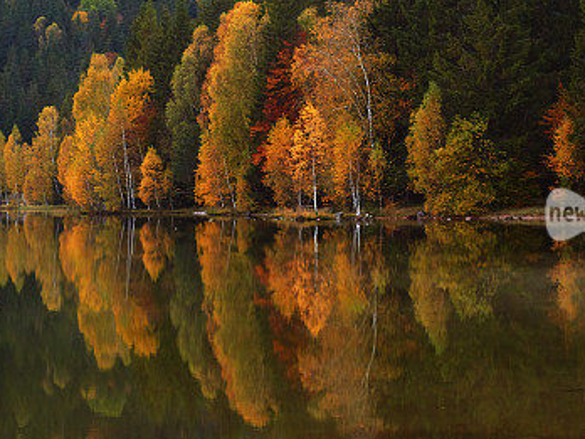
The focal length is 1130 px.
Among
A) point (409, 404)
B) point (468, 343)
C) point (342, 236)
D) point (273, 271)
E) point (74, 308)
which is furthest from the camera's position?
point (342, 236)

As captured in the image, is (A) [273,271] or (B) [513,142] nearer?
(A) [273,271]

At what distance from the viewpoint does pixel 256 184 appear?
7589 cm

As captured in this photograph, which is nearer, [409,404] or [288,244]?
[409,404]

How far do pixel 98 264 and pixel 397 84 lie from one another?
3532cm

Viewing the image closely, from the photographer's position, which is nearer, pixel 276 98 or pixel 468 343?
pixel 468 343

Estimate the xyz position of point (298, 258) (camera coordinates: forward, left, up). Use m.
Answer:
(34.29, -0.17, -1.17)

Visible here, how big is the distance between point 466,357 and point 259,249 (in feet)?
77.7

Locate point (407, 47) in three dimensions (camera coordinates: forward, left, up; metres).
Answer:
(66.66, -6.76, 10.09)

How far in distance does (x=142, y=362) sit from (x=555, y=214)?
1648 inches

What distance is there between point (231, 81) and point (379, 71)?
14168mm

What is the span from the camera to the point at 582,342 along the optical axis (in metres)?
16.4

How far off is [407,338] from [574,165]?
4000 centimetres

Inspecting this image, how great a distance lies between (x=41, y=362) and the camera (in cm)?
1608

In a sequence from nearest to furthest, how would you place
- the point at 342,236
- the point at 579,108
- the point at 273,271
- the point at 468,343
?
the point at 468,343
the point at 273,271
the point at 342,236
the point at 579,108

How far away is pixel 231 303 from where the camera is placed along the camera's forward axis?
22.6 metres

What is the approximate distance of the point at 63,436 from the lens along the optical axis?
1140cm

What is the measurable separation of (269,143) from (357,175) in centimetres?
915

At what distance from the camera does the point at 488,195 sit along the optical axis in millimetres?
57930

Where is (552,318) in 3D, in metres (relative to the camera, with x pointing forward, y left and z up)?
(19.02, -4.32, -1.65)

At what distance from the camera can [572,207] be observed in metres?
55.6

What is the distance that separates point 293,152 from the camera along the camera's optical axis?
2573 inches

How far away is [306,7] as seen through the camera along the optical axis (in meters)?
78.9
